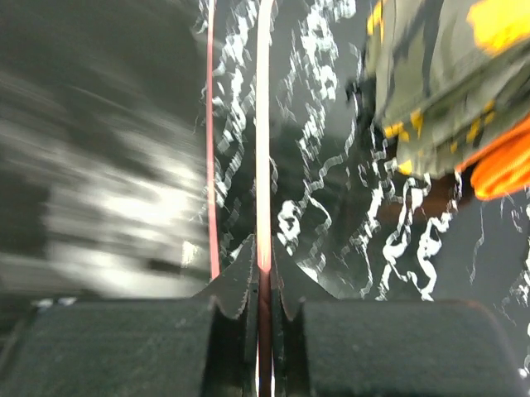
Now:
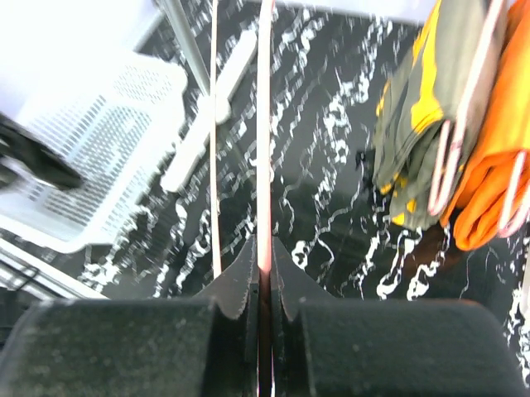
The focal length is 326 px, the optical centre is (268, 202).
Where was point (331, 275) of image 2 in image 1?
[329, 241]
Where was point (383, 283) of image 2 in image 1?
[391, 244]
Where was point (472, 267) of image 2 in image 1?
[487, 216]
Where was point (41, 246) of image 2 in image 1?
out of view
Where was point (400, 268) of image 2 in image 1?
[408, 225]
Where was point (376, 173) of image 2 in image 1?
[381, 110]
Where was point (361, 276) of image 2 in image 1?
[364, 238]
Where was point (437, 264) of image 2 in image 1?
[449, 216]
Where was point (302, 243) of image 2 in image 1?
[290, 204]
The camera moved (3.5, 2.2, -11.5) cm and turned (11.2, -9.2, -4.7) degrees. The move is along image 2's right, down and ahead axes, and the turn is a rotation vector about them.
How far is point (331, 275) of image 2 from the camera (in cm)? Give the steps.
In image 1: (329, 241)
Lens distortion: small
Corrected for the turn = (329, 241) rotated by (-11.2, 9.2, 4.7) degrees = (383, 319)
Disparity in x = 383 - 331 = 52 px
Pixels from centre = 383 - 268 = 115 px
Depth = (focal length * move right - pixels from centre * move ahead) / disparity = (326 * 3.5 - 115 * (-11.5)) / 52 = (1141 - (-1322.5)) / 52 = 2463.5 / 52 = 47.4 cm
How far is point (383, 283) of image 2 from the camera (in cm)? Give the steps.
In image 1: (391, 244)
Lens distortion: small
Corrected for the turn = (391, 244) rotated by (-11.2, 9.2, 4.7) degrees = (456, 332)
Disparity in x = 456 - 383 = 73 px
Pixels from centre = 456 - 268 = 188 px
Depth = (focal length * move right - pixels from centre * move ahead) / disparity = (326 * 3.5 - 188 * (-11.5)) / 73 = (1141 - (-2162)) / 73 = 3303 / 73 = 45.2 cm
